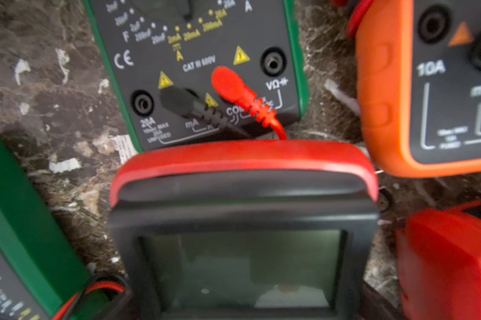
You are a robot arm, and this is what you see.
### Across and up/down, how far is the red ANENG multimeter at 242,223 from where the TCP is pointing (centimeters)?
left: 0.2 cm, up: 5.2 cm

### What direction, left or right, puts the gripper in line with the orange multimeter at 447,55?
right

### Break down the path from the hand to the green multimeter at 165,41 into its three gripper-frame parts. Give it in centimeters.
left: 3.2 cm, up: 9.7 cm, forward: 2.6 cm

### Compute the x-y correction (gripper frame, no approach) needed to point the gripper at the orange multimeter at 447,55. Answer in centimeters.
right: 6.0 cm, up: 9.1 cm

